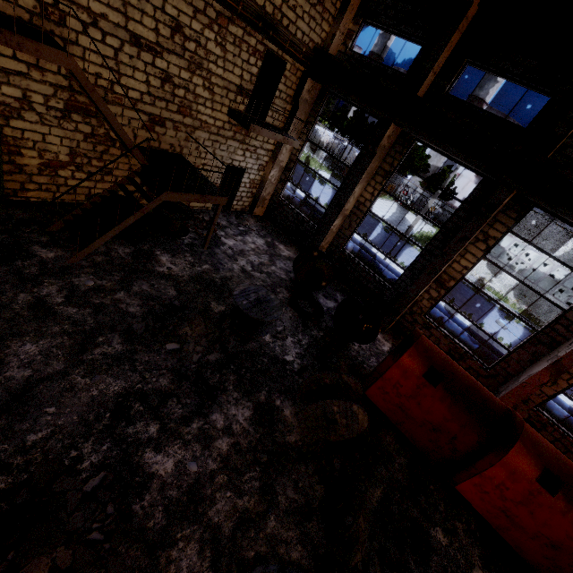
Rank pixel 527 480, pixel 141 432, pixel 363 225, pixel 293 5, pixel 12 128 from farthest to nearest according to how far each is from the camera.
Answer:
pixel 363 225 > pixel 293 5 > pixel 12 128 > pixel 527 480 > pixel 141 432

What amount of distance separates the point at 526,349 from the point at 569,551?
5.41 m

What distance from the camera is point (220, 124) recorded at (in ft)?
35.9

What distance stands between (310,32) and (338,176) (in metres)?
30.5

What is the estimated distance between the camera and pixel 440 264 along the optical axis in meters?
10.1

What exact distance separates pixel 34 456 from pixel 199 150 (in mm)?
10326

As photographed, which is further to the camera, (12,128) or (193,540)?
(12,128)

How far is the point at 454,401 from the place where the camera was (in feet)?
23.5

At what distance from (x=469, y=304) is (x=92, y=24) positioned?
25493 millimetres

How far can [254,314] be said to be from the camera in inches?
311

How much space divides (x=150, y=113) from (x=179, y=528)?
35.0ft

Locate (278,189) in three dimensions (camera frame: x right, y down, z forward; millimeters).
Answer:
(-394, -5028, 14828)

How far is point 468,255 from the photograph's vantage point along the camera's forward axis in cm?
1020

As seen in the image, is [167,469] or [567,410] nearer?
[167,469]

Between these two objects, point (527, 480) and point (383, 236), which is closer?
point (527, 480)

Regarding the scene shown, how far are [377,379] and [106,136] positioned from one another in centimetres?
1076

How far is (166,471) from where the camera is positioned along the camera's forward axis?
16.1 feet

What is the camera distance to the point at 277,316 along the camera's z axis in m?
8.32

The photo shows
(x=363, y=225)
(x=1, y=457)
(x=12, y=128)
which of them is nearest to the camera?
(x=1, y=457)

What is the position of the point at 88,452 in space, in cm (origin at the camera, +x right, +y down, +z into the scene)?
(-319, 267, 461)

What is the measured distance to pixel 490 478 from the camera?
22.1ft

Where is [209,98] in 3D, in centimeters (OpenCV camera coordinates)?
(-270, -656, 998)

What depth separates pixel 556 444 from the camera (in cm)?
957
